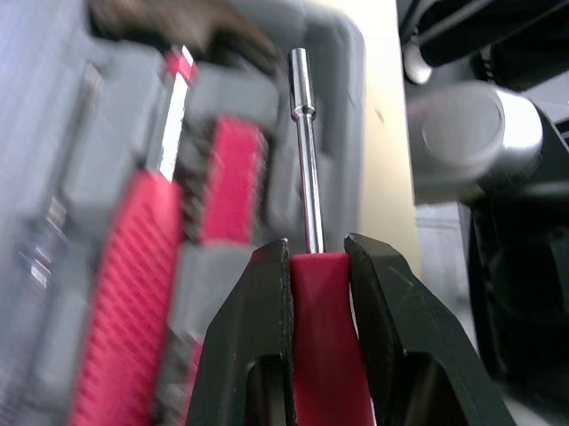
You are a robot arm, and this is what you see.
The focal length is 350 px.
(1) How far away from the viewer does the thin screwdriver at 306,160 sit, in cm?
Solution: 11 centimeters
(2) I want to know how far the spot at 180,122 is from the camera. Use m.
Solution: 0.12 meters
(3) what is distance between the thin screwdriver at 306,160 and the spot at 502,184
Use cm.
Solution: 21 centimeters
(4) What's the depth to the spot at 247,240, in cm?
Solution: 12 centimeters
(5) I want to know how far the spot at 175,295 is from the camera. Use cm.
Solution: 11 centimeters
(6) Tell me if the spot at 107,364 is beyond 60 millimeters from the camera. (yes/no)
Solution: Yes
